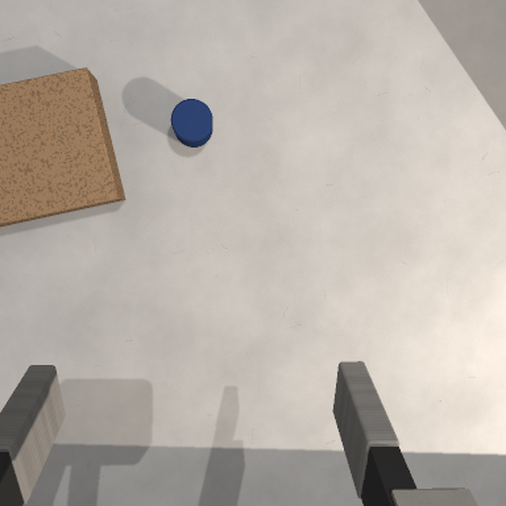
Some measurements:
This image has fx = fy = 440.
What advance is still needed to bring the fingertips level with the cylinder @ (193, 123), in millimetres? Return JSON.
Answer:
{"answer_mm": 201}
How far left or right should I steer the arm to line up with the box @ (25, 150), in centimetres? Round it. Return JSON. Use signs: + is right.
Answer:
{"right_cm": -13}
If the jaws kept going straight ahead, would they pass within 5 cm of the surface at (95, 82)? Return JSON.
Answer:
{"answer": false}
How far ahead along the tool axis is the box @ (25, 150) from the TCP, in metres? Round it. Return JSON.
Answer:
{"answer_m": 0.19}
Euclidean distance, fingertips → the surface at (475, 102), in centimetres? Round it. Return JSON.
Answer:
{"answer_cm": 32}
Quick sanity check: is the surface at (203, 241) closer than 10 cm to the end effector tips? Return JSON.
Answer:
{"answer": false}
